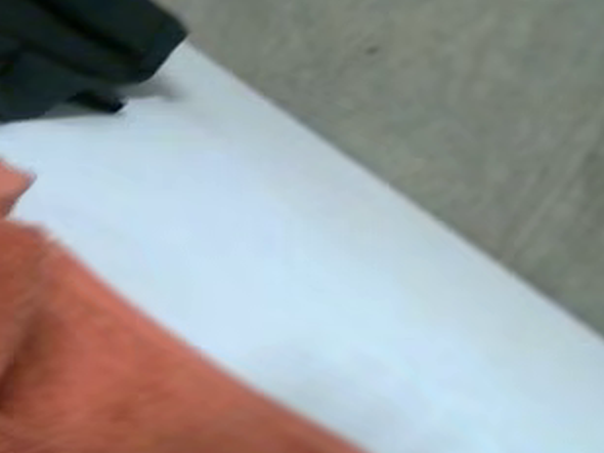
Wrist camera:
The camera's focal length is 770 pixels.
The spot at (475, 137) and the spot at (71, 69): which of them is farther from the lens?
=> The spot at (475, 137).
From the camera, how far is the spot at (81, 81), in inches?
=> 21.3 inches.
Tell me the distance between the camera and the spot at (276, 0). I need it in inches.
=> 30.9 inches.
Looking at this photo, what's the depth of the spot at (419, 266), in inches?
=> 23.2 inches.
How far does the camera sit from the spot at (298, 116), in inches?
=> 30.7 inches.
